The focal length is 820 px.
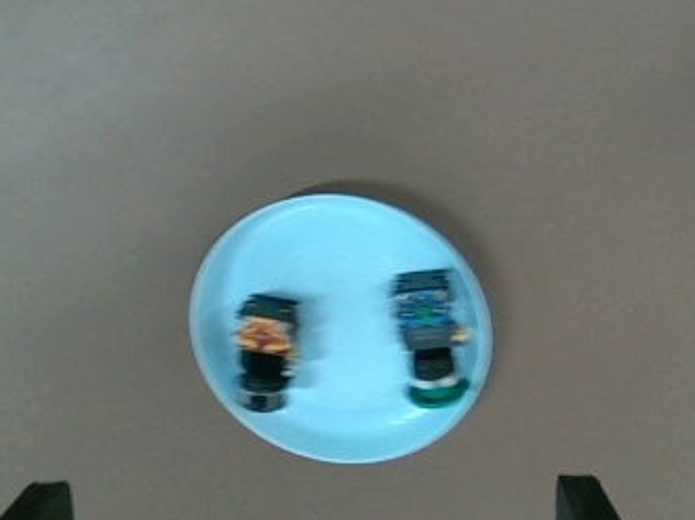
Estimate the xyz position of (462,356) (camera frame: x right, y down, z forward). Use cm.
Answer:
(7.1, 5.8, 50.6)

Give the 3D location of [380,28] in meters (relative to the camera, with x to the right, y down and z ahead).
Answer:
(0.018, -0.130, 0.448)

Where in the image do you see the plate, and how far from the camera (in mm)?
[340, 272], 510 mm

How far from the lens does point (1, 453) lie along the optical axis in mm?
616

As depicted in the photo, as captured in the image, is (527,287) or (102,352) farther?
(102,352)

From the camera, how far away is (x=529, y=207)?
1.557ft

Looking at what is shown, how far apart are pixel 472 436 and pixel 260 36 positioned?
288mm

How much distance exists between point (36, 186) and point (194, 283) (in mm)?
122

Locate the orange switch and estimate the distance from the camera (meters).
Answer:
(264, 346), 0.506 meters

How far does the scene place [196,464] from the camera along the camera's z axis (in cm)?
59.0

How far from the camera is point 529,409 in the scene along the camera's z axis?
527 millimetres

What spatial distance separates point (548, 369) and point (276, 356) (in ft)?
0.55

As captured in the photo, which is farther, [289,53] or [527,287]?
[527,287]

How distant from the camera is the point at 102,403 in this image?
58.3cm

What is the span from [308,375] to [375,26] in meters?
0.23

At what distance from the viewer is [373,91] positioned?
0.46 metres

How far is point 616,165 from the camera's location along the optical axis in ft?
1.50

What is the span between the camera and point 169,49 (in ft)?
1.56

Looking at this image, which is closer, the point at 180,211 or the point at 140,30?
the point at 140,30
